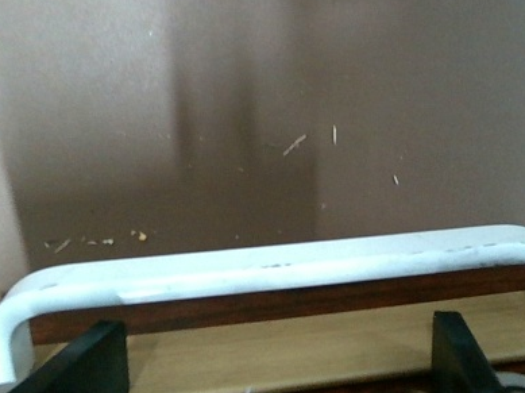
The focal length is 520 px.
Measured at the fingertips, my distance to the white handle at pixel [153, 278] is 1.6 inches.
